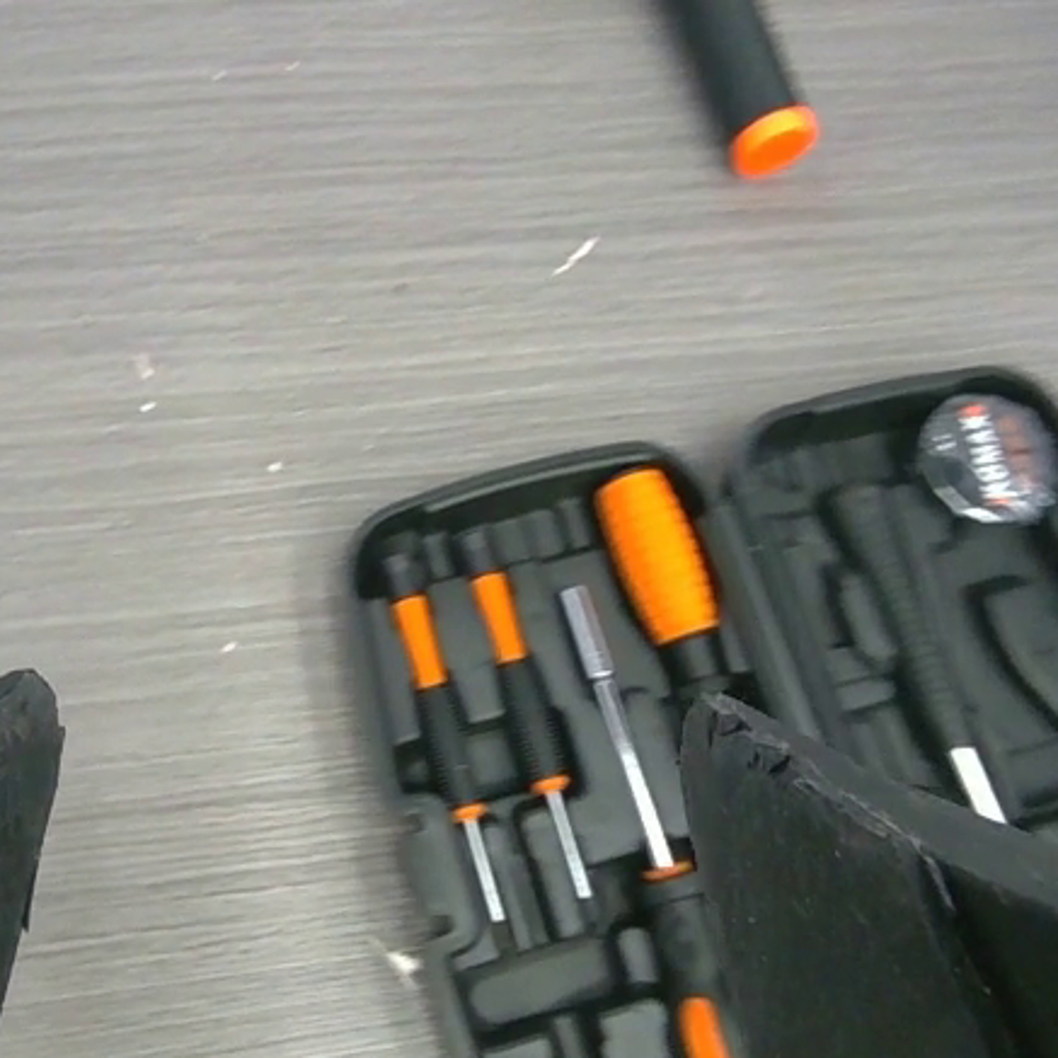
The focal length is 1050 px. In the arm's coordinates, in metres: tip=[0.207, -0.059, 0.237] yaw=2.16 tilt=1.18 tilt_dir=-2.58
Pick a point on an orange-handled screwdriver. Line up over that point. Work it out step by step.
Orange-handled screwdriver: pixel (400, 570)
Where the gripper would land: (333, 833)
Offset right in the image: about 0.021 m
Offset up in the image: about 0.088 m
Image right, in the arm's axes = (cos(yaw), sin(yaw)) = (cos(2.16), sin(2.16)) = (-0.556, 0.831)
Image up, in the arm's axes = (-sin(yaw), cos(yaw)) = (-0.831, -0.556)
Move = offset right * image right + offset up * image up = 0.021 * (-0.556, 0.831) + 0.088 * (-0.831, -0.556) = (-0.085, -0.031) m
New position = tip + move = (0.207, -0.059) + (-0.085, -0.031) = (0.122, -0.090) m
Distance to move = sqrt((-0.085)^2 + (-0.031)^2) = 0.090 m
Lined up before the move (within 0.02 m)? 0.090 >= 0.02, so no
